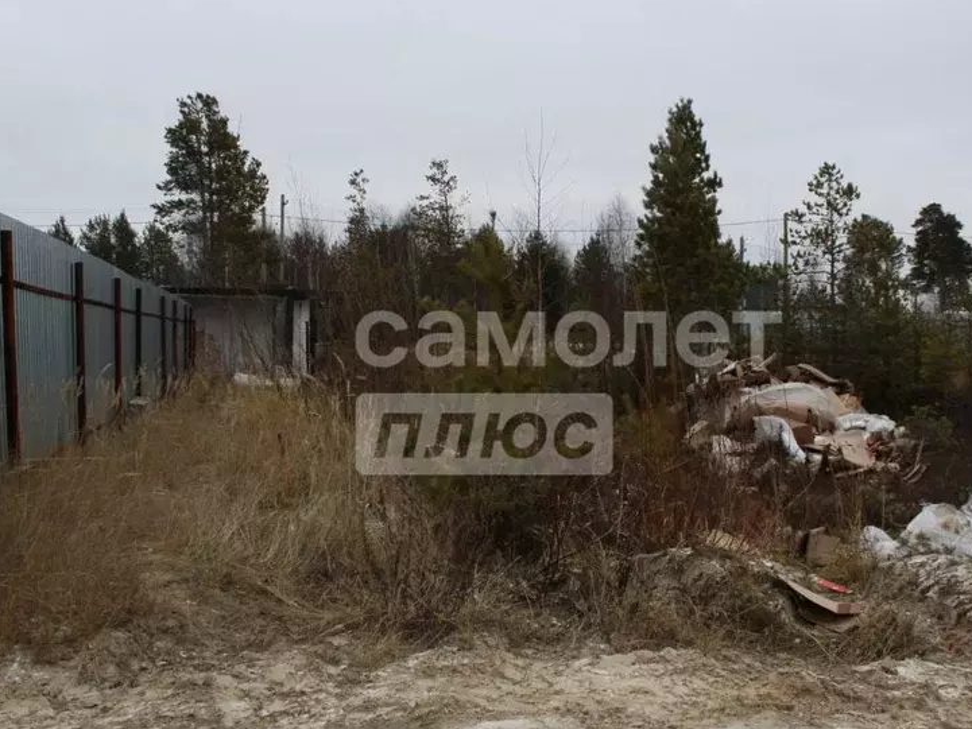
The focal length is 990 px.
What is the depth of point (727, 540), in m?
5.695
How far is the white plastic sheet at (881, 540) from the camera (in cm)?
663.7
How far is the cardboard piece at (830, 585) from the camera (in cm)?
547.3
